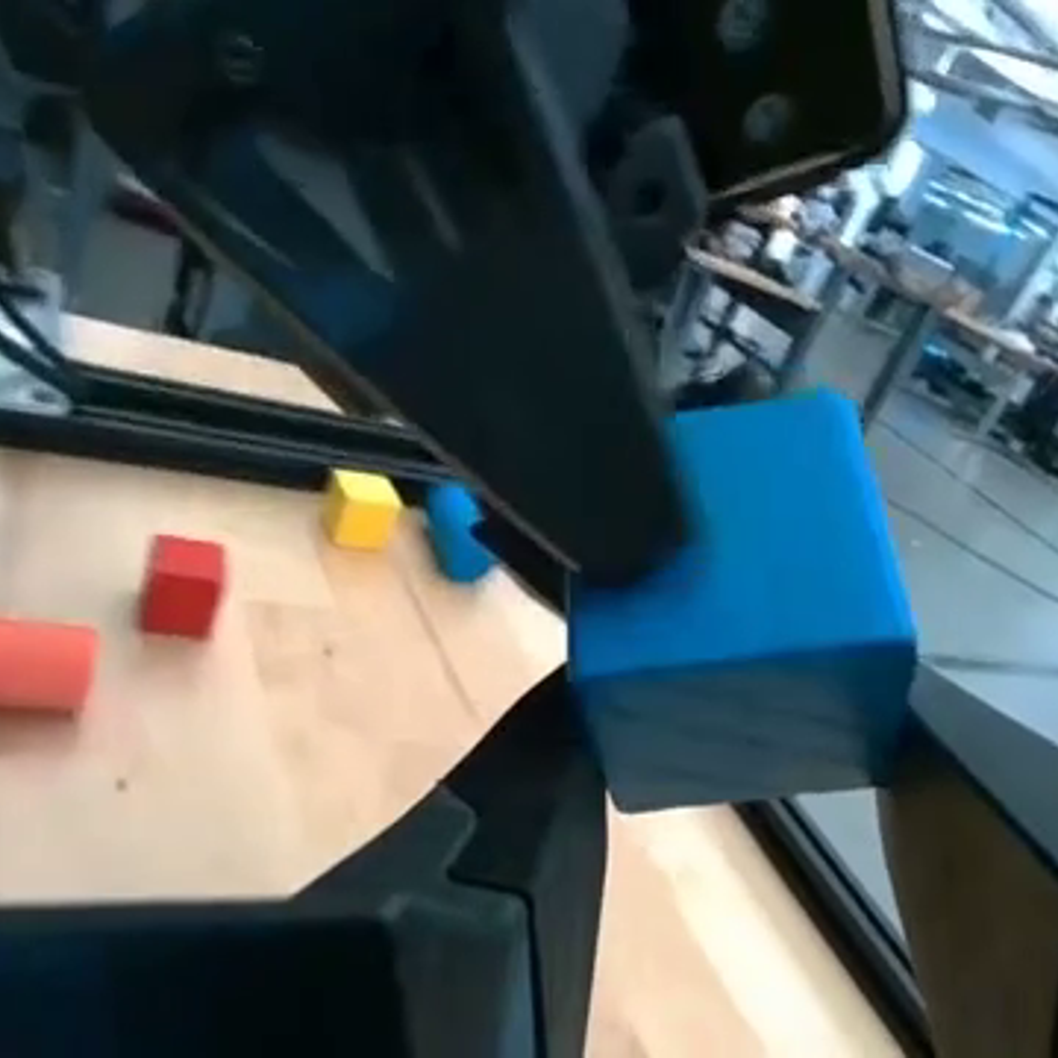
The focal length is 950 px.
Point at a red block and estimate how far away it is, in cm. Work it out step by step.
Position in the image: (180, 592)
Opposite edges: (176, 634), (190, 538)
Size in pixels = √((190 − 176)² + (634 − 538)²) = 97 px
True size ≈ 4.0 cm
Depth = focal length × true size ÷ size in pixels = 950 × 4.0 ÷ 97 = 39.2 cm
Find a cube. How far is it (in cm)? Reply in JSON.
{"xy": [742, 659], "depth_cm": 8.1}
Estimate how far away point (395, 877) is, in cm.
6.1
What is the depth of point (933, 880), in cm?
7.6
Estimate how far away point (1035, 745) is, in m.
0.079
